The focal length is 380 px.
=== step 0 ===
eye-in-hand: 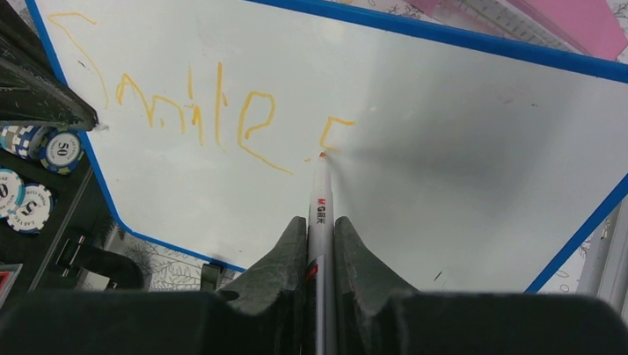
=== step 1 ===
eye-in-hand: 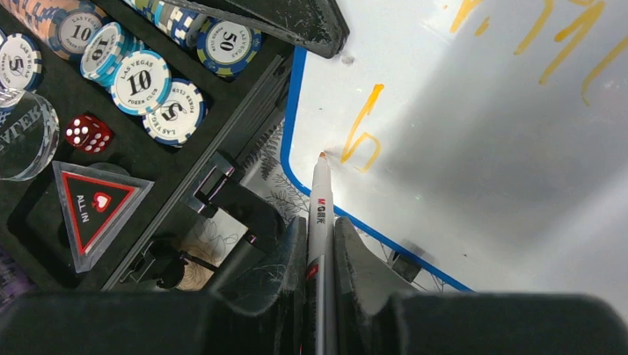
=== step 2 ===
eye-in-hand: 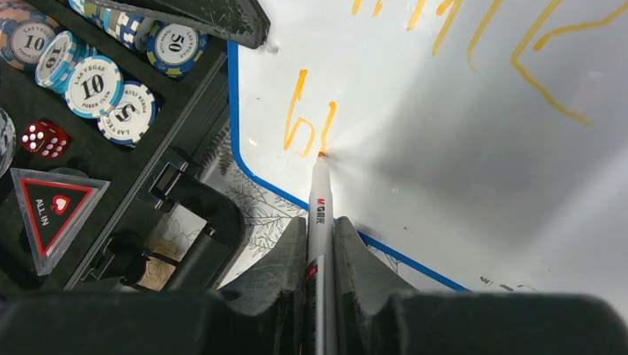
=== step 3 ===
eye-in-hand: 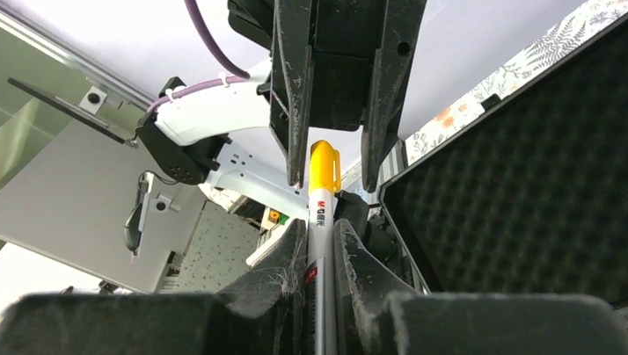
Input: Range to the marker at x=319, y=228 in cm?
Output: around 14.0 centimeters
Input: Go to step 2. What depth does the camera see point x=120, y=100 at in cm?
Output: around 23.5 centimeters
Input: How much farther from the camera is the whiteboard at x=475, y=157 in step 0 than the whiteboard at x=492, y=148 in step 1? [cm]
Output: 3.8 centimeters
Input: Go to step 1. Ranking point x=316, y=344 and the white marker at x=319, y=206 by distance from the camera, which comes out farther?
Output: the white marker at x=319, y=206
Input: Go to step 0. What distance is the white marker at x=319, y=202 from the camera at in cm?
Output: around 14.3 centimeters
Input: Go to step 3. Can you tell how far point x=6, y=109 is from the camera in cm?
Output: around 303.5 centimeters
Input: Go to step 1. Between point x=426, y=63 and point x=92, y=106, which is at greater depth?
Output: point x=92, y=106
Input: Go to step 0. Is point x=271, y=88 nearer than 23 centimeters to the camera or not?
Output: yes
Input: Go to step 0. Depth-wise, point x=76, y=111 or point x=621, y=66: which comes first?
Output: point x=621, y=66
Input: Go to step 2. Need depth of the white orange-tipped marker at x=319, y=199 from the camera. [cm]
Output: around 15.4 centimeters
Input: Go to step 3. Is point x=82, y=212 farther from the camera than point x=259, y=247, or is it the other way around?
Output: point x=82, y=212
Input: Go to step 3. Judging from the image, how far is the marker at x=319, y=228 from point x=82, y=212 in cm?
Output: around 249.0 centimeters
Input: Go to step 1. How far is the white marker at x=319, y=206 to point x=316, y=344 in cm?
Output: around 6.4 centimeters
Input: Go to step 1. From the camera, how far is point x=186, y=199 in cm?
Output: around 21.8 centimeters
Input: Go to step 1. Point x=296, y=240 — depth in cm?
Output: around 11.7 centimeters
